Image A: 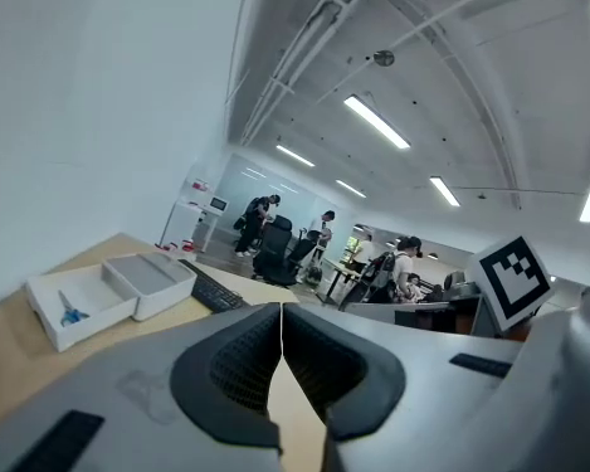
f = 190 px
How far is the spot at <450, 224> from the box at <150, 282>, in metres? 5.82
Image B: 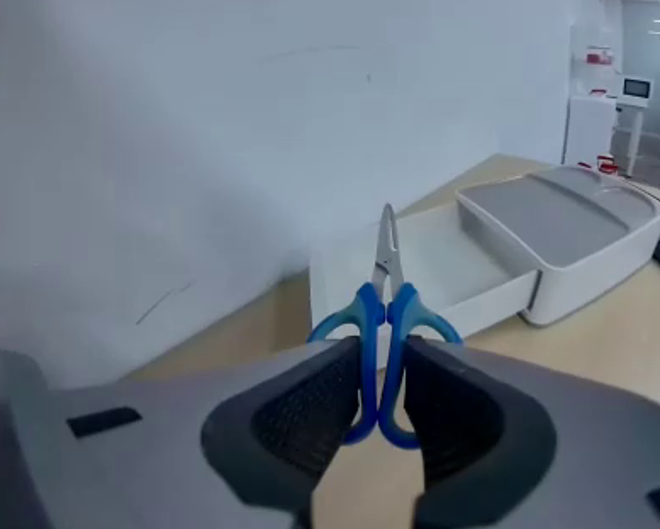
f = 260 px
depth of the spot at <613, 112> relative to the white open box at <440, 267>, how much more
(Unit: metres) 0.40
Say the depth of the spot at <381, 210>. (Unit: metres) 0.45
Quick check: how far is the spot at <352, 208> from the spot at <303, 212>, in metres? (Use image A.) 1.57
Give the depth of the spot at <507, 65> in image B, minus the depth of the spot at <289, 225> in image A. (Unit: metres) -2.25
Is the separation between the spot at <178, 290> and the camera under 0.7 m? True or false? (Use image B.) true
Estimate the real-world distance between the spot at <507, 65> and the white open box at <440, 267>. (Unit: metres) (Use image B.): 0.71
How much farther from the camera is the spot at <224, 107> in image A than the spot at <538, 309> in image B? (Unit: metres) 1.68
